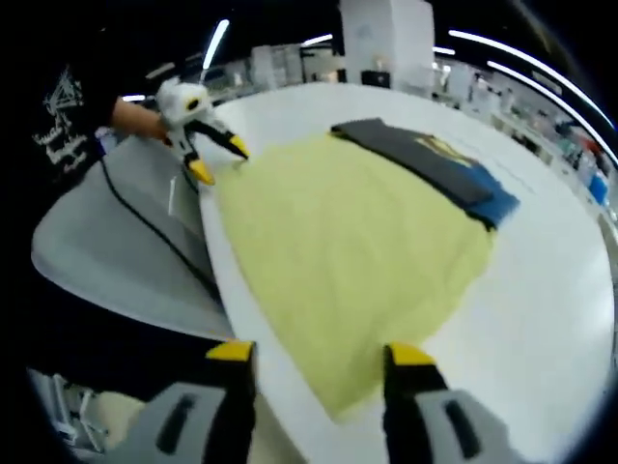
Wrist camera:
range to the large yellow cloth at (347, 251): 17 cm
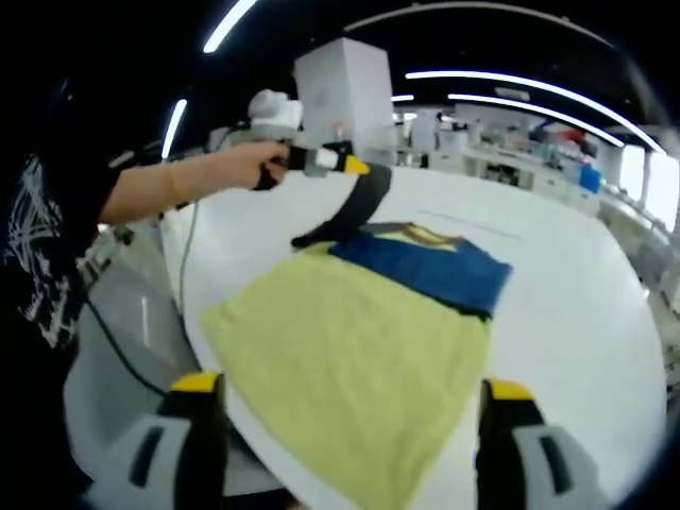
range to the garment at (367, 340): 24 cm
